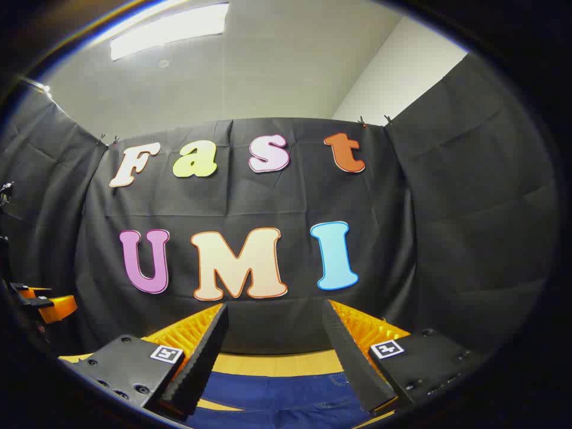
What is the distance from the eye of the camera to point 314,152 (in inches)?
30.74

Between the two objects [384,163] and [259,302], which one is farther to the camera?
[384,163]

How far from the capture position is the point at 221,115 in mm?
1481

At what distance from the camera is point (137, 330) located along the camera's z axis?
448 millimetres

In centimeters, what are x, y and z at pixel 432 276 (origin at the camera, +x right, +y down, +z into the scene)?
(64.0, 29.4, 60.3)

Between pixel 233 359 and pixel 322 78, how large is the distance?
2099mm

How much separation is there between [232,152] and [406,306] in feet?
3.672

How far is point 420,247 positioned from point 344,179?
0.493 metres

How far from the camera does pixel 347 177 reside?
766 mm

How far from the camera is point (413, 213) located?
737 mm

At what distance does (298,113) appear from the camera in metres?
1.567

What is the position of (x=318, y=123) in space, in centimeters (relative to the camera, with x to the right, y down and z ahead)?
(16.5, -50.7, 83.2)

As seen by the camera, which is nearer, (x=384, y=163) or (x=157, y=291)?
(x=157, y=291)

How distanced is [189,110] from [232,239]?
153.6 cm

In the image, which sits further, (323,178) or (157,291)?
(323,178)

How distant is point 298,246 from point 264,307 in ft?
0.916

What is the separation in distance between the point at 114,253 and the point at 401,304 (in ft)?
4.211

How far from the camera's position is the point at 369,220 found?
2.373 ft

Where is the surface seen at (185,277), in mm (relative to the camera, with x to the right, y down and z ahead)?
(-352, 252, 566)

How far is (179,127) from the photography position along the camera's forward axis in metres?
0.742

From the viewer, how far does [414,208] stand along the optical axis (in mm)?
738
